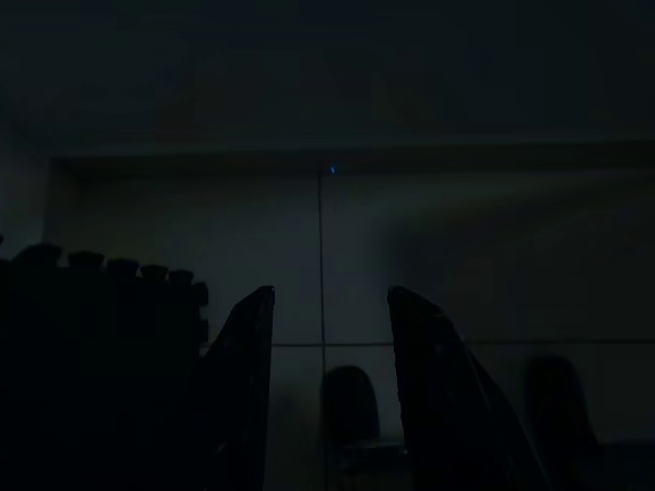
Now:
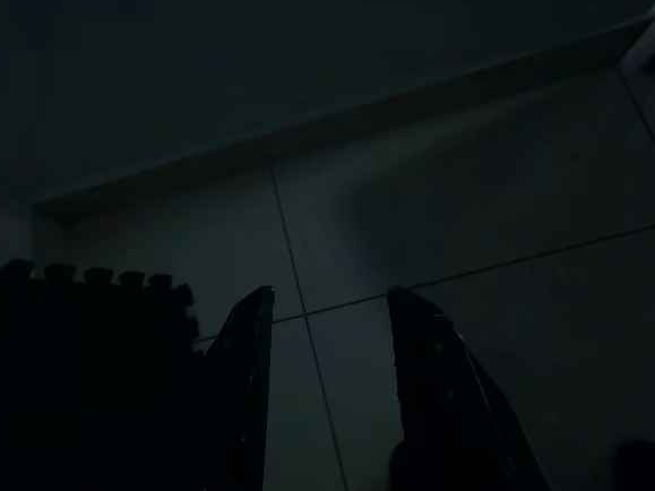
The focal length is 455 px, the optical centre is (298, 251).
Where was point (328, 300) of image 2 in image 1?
[350, 335]
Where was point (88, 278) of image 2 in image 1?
[111, 267]
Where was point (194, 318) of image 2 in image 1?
[206, 320]
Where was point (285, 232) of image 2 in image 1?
[320, 252]
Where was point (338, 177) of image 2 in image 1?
[387, 207]
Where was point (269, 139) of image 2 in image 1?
[329, 151]
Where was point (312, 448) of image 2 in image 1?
[301, 484]
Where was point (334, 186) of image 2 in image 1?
[381, 215]
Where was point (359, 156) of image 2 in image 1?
[413, 191]
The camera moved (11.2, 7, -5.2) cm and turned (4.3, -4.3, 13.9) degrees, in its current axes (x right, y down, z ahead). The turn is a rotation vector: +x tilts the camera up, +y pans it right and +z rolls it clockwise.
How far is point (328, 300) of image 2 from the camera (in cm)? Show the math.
Match in image 1: (350, 335)
Lens distortion: small
Without the rotation = (350, 335) rotated by (-4.3, 4.3, -13.9) degrees = (409, 352)
Disparity in x = 409 - 328 = 81 px
Pixels from centre = 409 - 298 = 111 px
Depth = (focal length × move right - pixels from centre × move ahead) / disparity = (455 × 11.2 - 111 × (-5.2)) / 81 = (5096 - (-577.2)) / 81 = 5673.2 / 81 = 70.0 cm
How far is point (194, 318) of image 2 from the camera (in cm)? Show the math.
Match in image 1: (206, 320)
Lens distortion: small
Without the rotation = (206, 320) rotated by (-4.3, 4.3, -13.9) degrees = (263, 370)
Disparity in x = 263 - 194 = 69 px
Pixels from centre = 263 - 298 = -35 px
Depth = (focal length × move right - pixels from centre × move ahead) / disparity = (455 × 11.2 - (-35) × (-5.2)) / 69 = (5096 - 182) / 69 = 4914 / 69 = 71.2 cm
